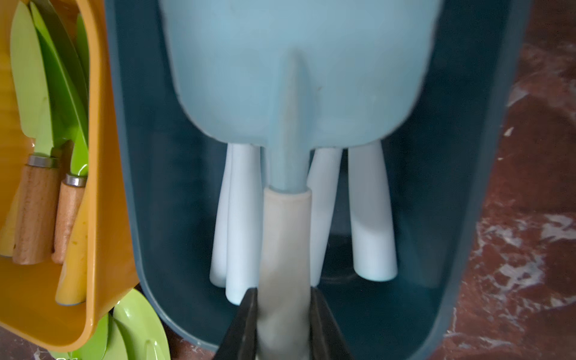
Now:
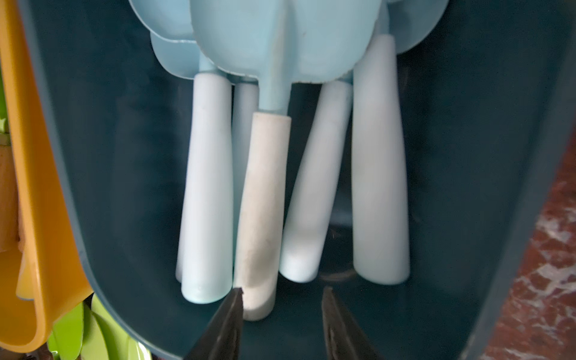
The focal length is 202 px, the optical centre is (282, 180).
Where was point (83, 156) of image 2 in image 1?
[142, 183]
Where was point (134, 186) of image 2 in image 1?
[173, 204]
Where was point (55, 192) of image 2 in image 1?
[109, 211]
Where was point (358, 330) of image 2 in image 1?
on the gripper
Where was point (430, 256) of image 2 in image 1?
[413, 258]
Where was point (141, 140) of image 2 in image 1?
[179, 166]
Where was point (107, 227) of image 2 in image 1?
[155, 240]
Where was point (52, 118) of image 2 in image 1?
[124, 155]
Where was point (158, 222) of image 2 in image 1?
[189, 234]
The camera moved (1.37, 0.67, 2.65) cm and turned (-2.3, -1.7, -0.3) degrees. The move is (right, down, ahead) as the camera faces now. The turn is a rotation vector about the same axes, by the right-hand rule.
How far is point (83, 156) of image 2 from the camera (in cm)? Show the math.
Match in image 1: (142, 183)
Lens distortion: small
Corrected for the turn = (142, 183) rotated by (2.3, 1.7, 0.3) degrees = (151, 174)
Parallax in x = 151 - 83 = 68 px
Pixels from centre = 151 - 282 = -131 px
Depth = (focal length * move right - pixels from centre * move ahead) / parallax = (202 * 1.37 - (-131) * 2.65) / 68 = (276.74 - (-347.15)) / 68 = 623.89 / 68 = 9.2 cm
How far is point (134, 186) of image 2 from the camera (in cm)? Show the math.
Match in image 1: (173, 204)
Lens distortion: small
Corrected for the turn = (173, 204) rotated by (2.3, 1.7, 0.3) degrees = (181, 195)
Parallax in x = 181 - 134 = 47 px
Pixels from centre = 181 - 282 = -101 px
Depth = (focal length * move right - pixels from centre * move ahead) / parallax = (202 * 1.37 - (-101) * 2.65) / 47 = (276.74 - (-267.65)) / 47 = 544.39 / 47 = 11.6 cm
